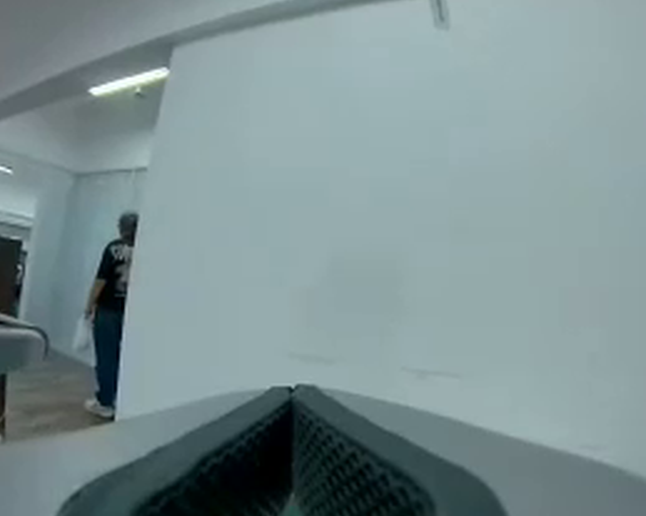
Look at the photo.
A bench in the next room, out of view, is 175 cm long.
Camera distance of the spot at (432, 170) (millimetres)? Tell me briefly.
The range from the camera to the spot at (432, 170) is 917 mm.
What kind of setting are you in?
An indoor space with white walls
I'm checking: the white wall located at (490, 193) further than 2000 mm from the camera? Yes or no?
no
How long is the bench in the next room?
The bench in the next room is 175 cm long.
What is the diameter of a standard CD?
12 cm
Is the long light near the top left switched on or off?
The light is switched on.
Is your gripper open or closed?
Closed, with the fingertips touching
